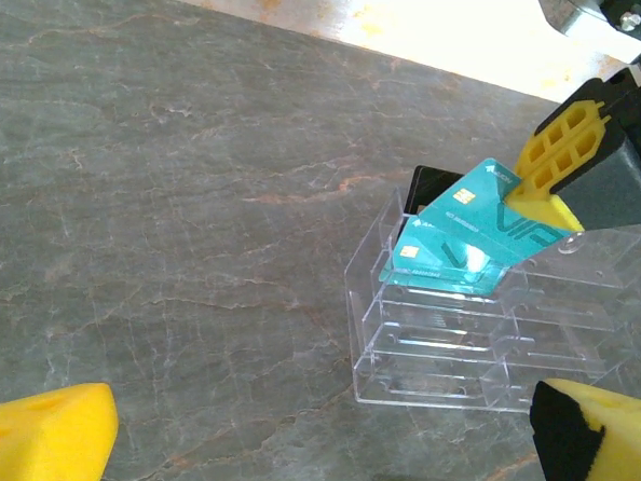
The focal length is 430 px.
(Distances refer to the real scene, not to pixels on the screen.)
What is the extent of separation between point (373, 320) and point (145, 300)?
0.488ft

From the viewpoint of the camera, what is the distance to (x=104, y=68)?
1.319 feet

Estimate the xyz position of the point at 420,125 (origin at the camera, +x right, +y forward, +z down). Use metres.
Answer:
(0.118, 0.506, -0.136)

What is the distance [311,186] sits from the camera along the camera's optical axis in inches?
15.21

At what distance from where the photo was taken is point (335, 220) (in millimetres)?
368

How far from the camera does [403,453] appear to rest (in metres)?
0.26

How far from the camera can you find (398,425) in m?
0.27

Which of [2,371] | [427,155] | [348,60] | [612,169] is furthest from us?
[348,60]

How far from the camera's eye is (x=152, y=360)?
252mm

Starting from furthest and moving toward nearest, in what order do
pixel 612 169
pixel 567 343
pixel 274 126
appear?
pixel 274 126 > pixel 567 343 > pixel 612 169

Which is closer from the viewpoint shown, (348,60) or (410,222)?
(410,222)

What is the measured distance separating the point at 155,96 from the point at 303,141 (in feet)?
0.48

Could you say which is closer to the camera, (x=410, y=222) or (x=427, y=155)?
(x=410, y=222)

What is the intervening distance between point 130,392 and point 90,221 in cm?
12.8

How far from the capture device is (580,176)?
192 millimetres

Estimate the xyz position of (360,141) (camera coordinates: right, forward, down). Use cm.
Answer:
(4.3, 45.1, -10.4)

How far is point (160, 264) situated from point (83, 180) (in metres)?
0.09

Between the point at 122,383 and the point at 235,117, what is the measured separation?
0.887ft

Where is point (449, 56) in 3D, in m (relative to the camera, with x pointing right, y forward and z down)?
(0.184, 0.609, -0.263)

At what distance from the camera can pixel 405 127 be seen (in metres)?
0.49

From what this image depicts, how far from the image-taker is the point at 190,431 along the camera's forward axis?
0.23 meters

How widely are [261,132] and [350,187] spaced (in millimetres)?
102

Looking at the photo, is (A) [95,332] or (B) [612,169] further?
(A) [95,332]
